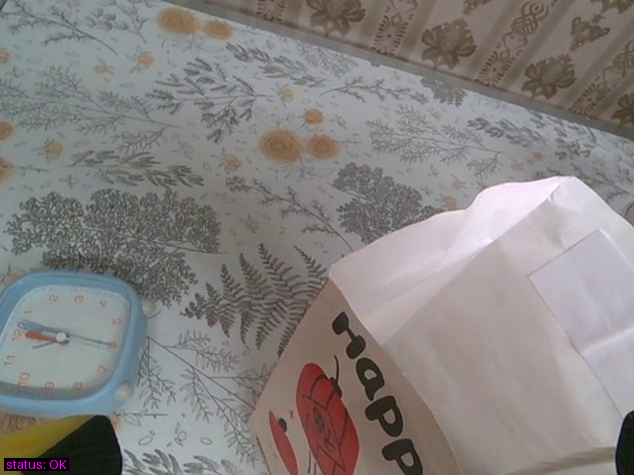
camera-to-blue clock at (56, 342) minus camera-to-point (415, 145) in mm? -208 mm.
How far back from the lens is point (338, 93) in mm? 559 mm.
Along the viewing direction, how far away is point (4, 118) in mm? 448 mm.
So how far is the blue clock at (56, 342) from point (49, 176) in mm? 156 mm.
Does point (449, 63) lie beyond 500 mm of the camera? Yes.
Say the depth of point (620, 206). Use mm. 583 mm.
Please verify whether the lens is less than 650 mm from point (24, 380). Yes.
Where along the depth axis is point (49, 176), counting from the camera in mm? 432 mm.
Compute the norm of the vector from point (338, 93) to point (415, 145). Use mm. 101 mm.
